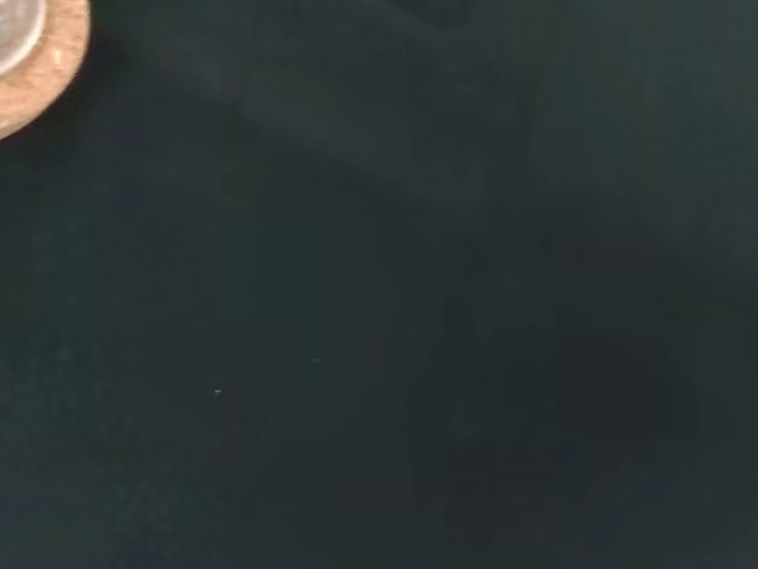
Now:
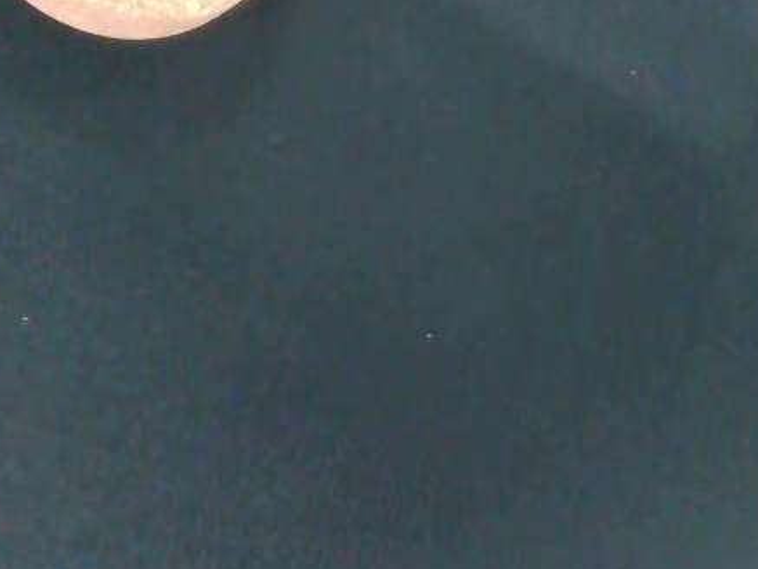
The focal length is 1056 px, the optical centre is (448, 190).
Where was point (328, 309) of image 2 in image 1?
[123, 369]
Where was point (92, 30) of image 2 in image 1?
out of view
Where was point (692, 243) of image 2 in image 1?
[449, 302]
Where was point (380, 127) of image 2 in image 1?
[167, 214]
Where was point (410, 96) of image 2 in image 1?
[193, 187]
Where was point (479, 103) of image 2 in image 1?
[255, 191]
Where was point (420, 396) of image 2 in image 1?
[208, 441]
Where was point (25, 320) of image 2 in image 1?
out of view
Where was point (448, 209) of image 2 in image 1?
[230, 280]
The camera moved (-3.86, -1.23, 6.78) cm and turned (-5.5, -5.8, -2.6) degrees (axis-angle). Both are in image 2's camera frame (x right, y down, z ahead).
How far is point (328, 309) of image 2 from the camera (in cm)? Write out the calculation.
Match in image 1: (123, 369)
Lens distortion: small
With the camera's turn undone = (123, 369) rotated by (5.5, 5.8, 2.6) degrees = (235, 251)
Shift in x = 235 − 328 = -93 px
Pixels from centre = 235 − 448 = -213 px
Depth = (focal length × move right − pixels from centre × move ahead) ÷ shift = (1056 × (-3.86) − (-213) × 6.78) ÷ (-93) = (-4076.16 − (-1444.14)) ÷ (-93) = -2632.02 ÷ (-93) = 28.3 cm
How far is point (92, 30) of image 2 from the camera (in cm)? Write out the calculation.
Match in image 1: out of view, so can't triangulate
Depth by eye ≈ 25.9 cm
